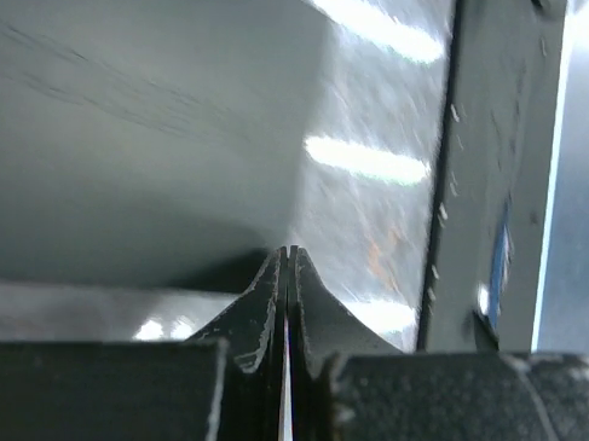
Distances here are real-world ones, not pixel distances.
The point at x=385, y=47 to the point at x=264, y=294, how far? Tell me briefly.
Straight line: 15.4 cm.

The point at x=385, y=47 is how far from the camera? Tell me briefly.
Somewhere near 21.6 cm.

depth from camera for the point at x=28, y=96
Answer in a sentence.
I'd estimate 10.7 cm.

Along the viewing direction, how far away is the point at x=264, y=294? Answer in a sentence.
The camera is 10.6 cm from the point at x=264, y=294.

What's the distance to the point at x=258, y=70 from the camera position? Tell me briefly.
Around 14.5 cm.

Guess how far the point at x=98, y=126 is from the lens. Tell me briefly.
Around 11.9 cm.

